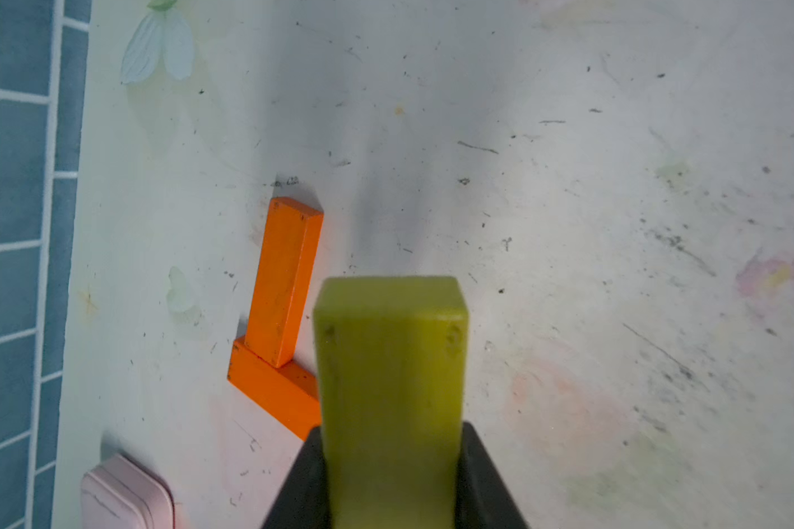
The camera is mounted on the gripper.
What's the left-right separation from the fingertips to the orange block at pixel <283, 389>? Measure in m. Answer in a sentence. The arm's lateral step to align the jaws with the orange block at pixel <283, 389> is 0.060 meters to the left.
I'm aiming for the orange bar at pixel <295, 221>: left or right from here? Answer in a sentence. Compared with the jaws, the orange bar at pixel <295, 221> is off to the left.
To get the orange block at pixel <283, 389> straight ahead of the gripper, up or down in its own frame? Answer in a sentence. For pointing at the orange block at pixel <283, 389>, the required vertical shift in the gripper's frame is down.
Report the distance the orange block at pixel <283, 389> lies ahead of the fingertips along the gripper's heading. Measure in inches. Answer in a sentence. Ignoring sideways offset, the orange block at pixel <283, 389> is ahead of the fingertips along the gripper's axis by 3.8 inches.
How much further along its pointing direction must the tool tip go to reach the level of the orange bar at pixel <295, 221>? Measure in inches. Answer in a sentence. The forward offset of the orange bar at pixel <295, 221> from the gripper's fingertips along the gripper's axis is 4.8 inches.
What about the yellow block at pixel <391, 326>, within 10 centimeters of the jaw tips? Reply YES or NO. YES.
